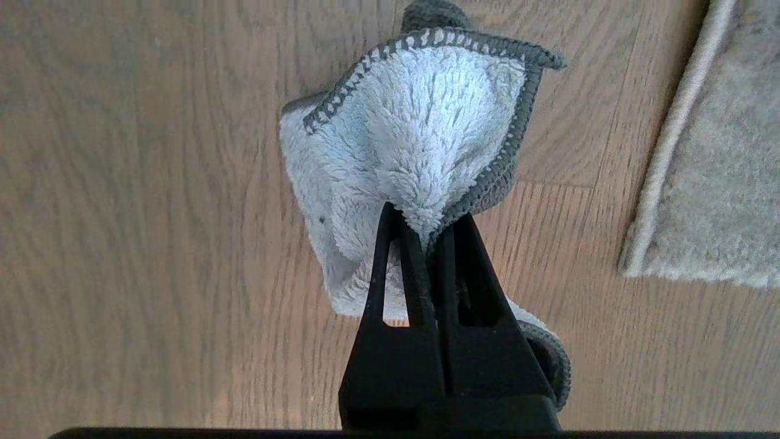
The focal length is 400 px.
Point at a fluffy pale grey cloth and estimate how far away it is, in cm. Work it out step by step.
Location: (705, 229)
Edges: (700, 33), (700, 278)
Span in pixels = 278 - 33 = 245 px
Physical span ≈ 14.6 cm
Distance from the camera = focal length * physical span / span in pixels = 400 * 14.6 / 245 = 23.8 cm
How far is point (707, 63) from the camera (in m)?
0.202
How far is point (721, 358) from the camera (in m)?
0.281
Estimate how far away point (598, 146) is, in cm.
21.9
